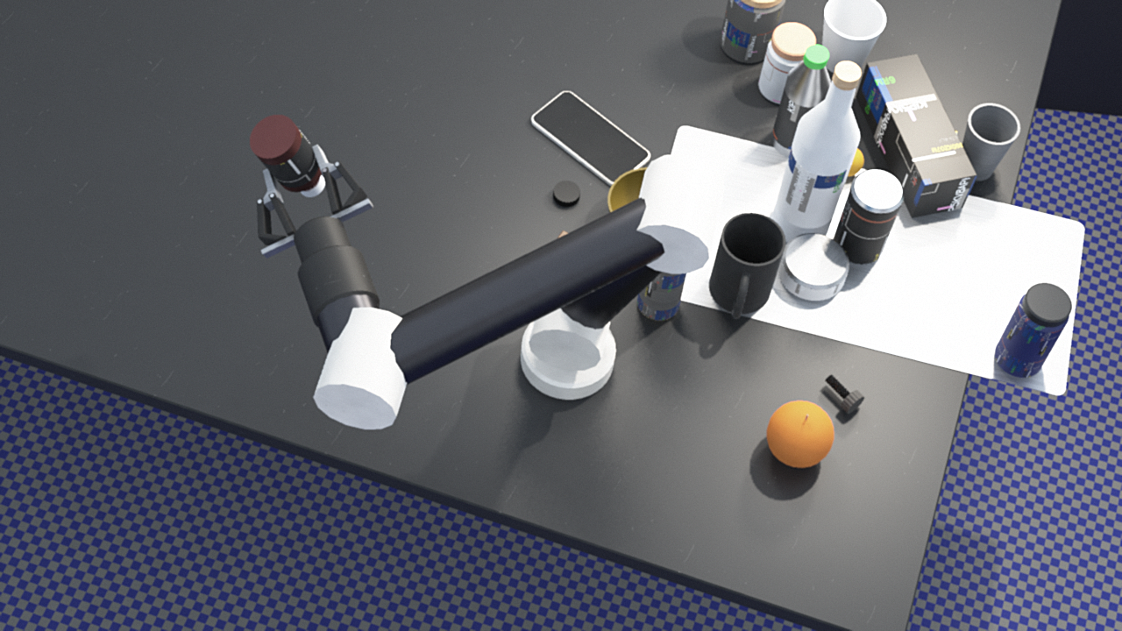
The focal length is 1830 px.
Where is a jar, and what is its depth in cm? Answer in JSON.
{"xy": [1033, 329], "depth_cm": 216.4}
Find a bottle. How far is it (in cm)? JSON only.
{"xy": [287, 155], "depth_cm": 194.7}
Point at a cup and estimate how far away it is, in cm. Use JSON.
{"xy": [851, 30], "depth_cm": 250.7}
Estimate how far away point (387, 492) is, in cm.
283.5
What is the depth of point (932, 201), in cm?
235.3
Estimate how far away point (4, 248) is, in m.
2.252
